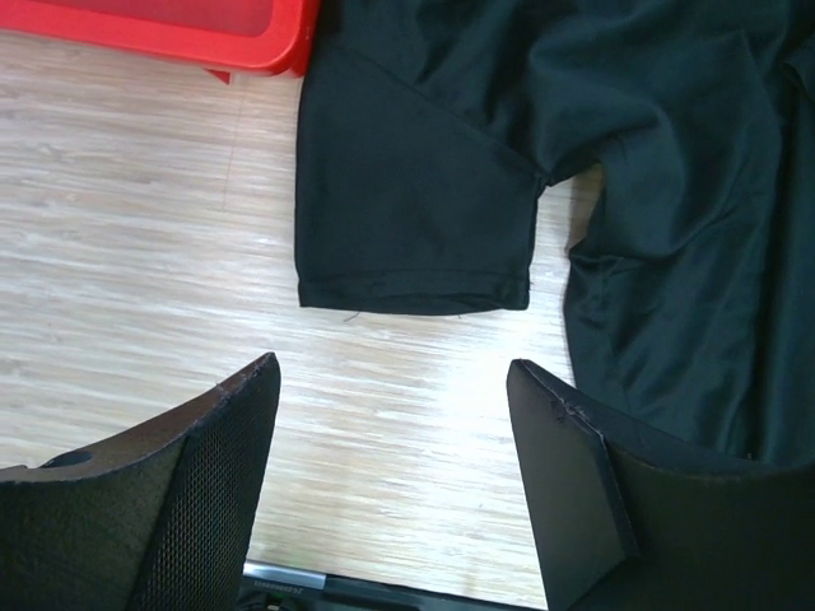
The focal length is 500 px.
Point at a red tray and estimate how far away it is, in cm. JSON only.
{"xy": [219, 35], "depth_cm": 21.2}
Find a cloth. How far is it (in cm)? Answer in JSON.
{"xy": [446, 108], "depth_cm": 28.0}
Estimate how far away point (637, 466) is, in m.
0.07
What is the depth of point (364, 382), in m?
0.31
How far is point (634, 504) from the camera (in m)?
0.07
